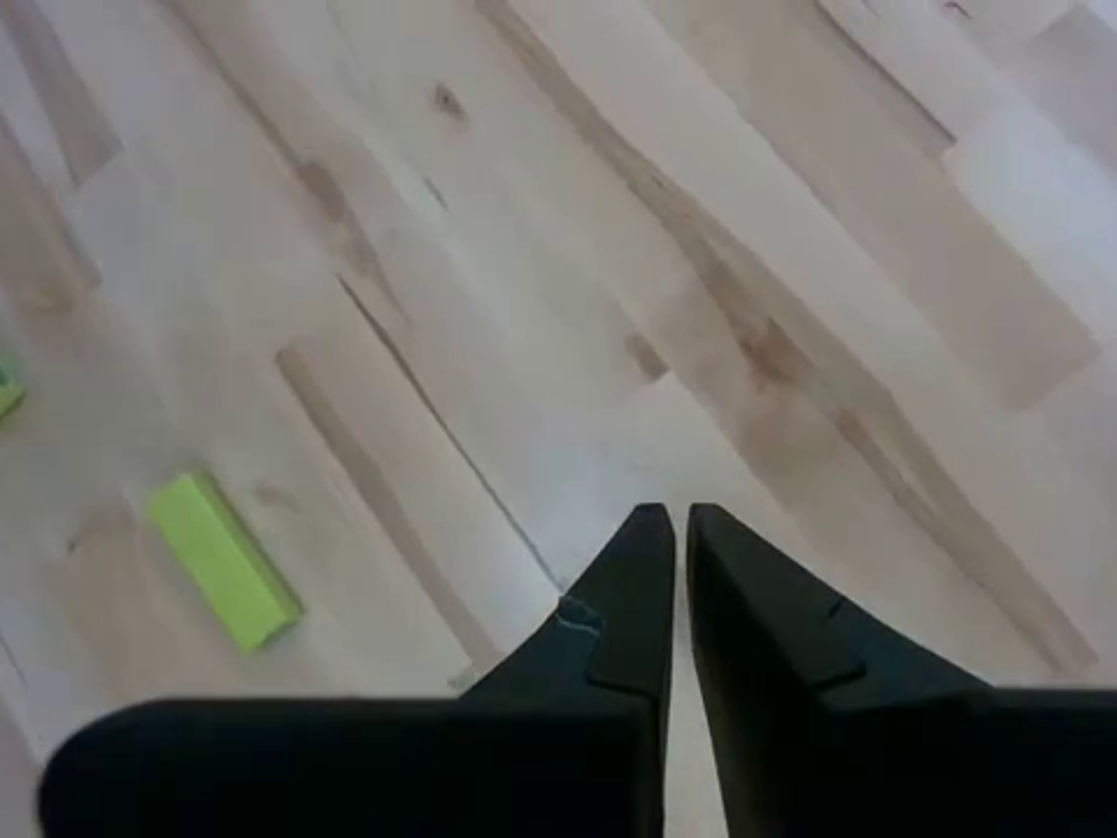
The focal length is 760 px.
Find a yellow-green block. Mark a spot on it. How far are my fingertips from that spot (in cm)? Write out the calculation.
Where the fingertips would meet: pixel (692, 544), depth ≈ 10.9 cm
Yellow-green block: pixel (238, 580), depth ≈ 30.0 cm
Forward = object depth - fingertip depth = 30.0 - 10.9 = 19.1 cm
Right of the fingertips ≈ -16.2 cm
Down from the fingertips ≈ 4.8 cm
Straight-line distance = sqrt(forward^2 + right^2 + down^2) = sqrt(19.1^2 + (-16.2)^2 + 4.8^2) = 25.5 cm
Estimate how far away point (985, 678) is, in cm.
27.2
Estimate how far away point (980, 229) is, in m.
0.29
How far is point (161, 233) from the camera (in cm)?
34.0
